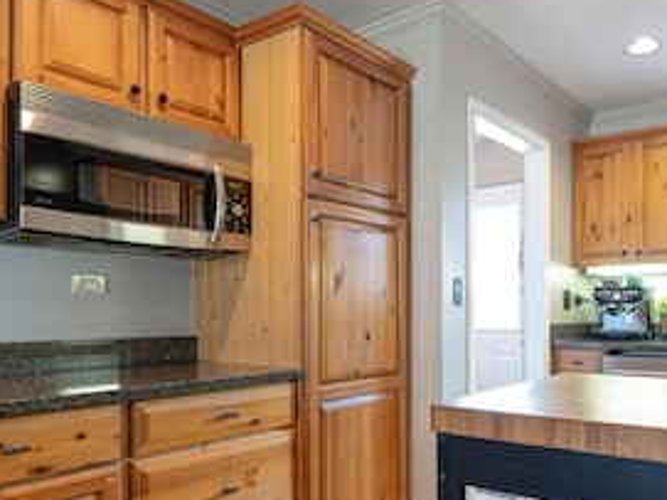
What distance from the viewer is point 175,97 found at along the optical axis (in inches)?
98.4

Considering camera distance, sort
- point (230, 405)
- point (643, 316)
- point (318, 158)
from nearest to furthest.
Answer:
1. point (230, 405)
2. point (318, 158)
3. point (643, 316)

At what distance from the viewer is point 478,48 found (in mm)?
3127

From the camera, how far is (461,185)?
9.44 ft

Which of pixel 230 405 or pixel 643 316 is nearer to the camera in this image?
pixel 230 405

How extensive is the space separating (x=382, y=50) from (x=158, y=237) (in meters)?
1.27

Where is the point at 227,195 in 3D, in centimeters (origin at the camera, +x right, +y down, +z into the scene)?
(-38, -19, 250)

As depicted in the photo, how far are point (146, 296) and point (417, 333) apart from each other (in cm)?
115

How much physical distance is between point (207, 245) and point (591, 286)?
288cm

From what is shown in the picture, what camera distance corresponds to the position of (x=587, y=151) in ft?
13.1

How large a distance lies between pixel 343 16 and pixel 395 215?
964mm

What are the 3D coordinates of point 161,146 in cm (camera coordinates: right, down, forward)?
(-57, -34, 231)

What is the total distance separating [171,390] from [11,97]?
99 centimetres

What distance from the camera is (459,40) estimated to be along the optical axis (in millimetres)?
2988

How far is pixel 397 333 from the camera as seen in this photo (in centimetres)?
272

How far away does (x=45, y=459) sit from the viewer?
1657 millimetres

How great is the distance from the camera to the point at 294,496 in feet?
7.34

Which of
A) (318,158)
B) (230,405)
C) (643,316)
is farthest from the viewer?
(643,316)

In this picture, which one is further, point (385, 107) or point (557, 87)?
point (557, 87)

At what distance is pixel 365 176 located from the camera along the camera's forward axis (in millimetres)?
2654

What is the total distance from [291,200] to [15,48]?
944mm

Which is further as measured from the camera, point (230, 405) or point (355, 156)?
point (355, 156)

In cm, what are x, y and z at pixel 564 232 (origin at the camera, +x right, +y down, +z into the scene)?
(155, -10, 391)
